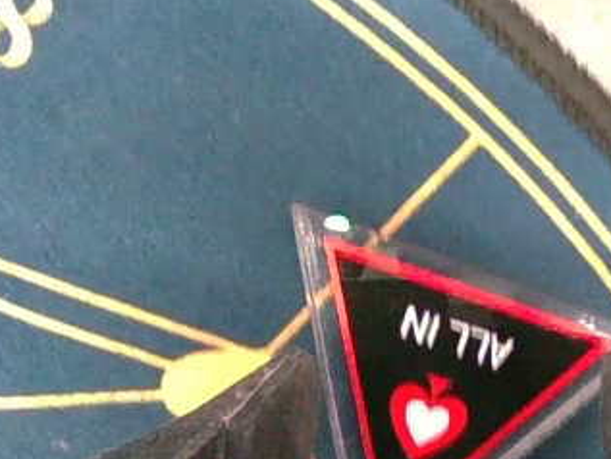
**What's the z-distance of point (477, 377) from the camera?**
It's 15.5 cm away.

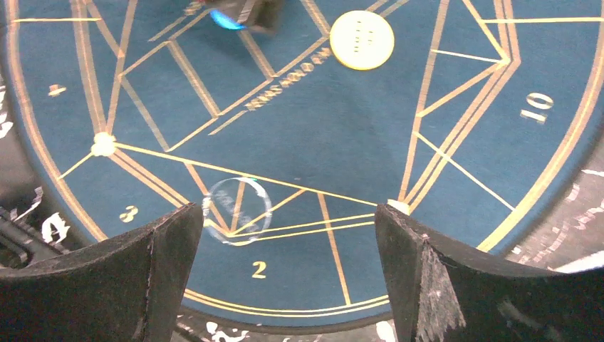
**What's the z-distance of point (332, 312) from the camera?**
It's 28.9 cm away.

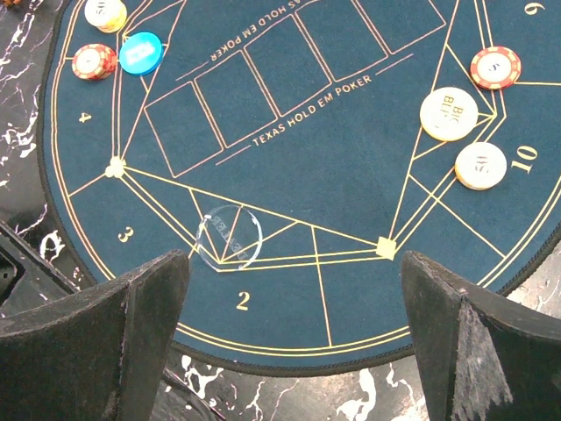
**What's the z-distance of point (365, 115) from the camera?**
It's 35.5 cm away.

